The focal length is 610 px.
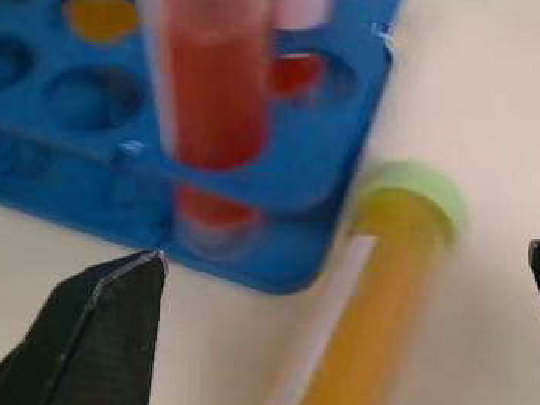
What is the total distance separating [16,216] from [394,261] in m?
0.125

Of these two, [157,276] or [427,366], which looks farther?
[427,366]

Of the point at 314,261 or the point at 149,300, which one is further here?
the point at 314,261

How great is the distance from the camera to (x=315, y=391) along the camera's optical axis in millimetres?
141

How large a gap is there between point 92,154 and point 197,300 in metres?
0.055

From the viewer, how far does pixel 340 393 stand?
14.0cm

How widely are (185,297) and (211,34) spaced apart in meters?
0.088

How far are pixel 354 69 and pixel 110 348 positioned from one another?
136 mm

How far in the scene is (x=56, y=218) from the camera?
7.90 inches

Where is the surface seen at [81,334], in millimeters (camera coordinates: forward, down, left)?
(72, 16, 22)

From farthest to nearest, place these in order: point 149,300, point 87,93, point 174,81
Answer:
1. point 87,93
2. point 174,81
3. point 149,300

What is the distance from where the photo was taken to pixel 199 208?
0.179 meters

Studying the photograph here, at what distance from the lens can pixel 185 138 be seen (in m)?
0.156

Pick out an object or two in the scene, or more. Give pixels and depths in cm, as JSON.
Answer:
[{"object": "green-capped yellow tube", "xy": [346, 339], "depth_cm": 14.9}]

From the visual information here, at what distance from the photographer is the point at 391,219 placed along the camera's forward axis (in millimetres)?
172

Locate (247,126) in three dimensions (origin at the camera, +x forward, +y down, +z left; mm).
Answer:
(155, -19, 5)

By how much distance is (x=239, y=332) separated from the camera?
183 millimetres

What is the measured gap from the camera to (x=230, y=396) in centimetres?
17.0
